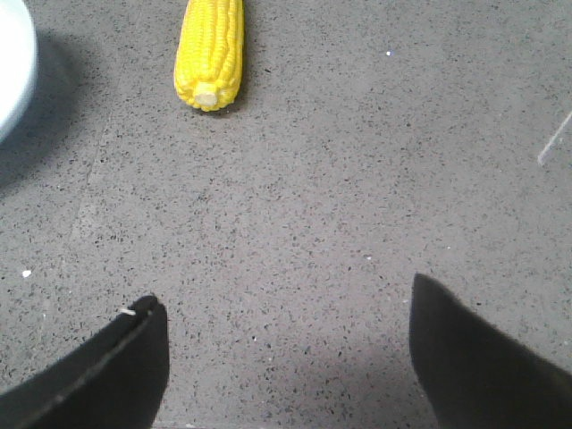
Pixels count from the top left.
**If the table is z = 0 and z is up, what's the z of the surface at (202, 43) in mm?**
Around 43 millimeters.

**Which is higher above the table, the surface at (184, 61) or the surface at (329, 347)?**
The surface at (184, 61).

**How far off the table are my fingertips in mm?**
Around 149 millimeters.

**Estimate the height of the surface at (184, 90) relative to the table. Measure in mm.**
Around 28 millimeters.

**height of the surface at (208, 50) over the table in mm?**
Around 44 millimeters.

